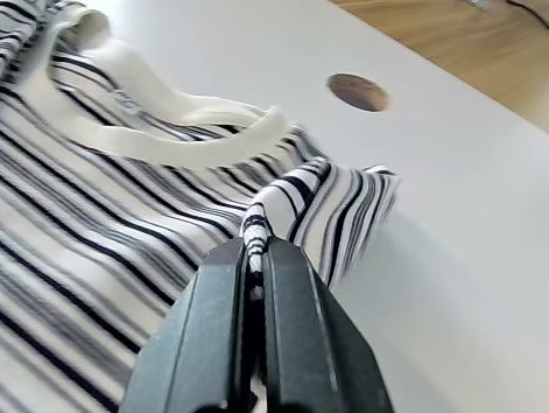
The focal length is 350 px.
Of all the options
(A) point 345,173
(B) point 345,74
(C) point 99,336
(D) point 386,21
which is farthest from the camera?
(D) point 386,21

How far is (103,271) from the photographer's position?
0.123 metres

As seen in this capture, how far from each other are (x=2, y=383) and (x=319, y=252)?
0.108 meters

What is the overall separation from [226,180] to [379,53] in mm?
250

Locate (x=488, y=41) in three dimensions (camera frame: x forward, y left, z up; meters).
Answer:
(0.459, -0.264, 0.203)

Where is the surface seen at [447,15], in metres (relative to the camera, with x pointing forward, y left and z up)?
(0.485, -0.224, 0.248)

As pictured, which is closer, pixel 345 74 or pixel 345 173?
pixel 345 173

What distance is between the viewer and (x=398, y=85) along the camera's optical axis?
1.008 feet

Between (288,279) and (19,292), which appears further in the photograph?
(19,292)

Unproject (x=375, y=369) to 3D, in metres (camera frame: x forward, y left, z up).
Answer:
(0.060, -0.017, -0.028)

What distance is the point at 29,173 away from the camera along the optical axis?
14.6cm

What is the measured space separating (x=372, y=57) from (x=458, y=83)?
8.6 cm

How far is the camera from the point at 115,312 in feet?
0.379

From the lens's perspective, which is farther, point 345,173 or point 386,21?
point 386,21

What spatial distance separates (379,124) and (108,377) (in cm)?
22.7

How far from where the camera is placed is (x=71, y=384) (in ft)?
0.325

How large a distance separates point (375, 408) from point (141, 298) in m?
0.091

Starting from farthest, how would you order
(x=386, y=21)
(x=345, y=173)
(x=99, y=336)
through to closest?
(x=386, y=21) > (x=345, y=173) > (x=99, y=336)

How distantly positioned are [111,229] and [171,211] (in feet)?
0.083

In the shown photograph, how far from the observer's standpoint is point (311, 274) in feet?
0.247

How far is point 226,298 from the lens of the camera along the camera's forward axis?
0.069 m

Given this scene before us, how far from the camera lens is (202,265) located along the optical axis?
0.275 ft

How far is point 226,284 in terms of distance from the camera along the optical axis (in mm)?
73
